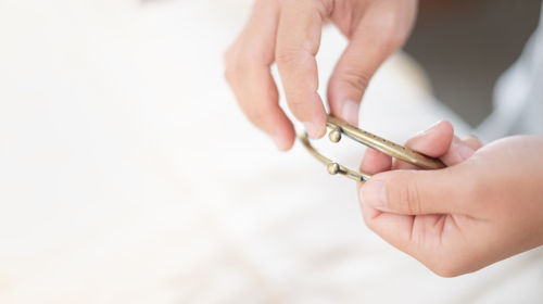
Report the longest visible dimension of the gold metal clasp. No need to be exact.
Roughly 78 mm.
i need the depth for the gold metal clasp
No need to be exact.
Roughly 390 mm.
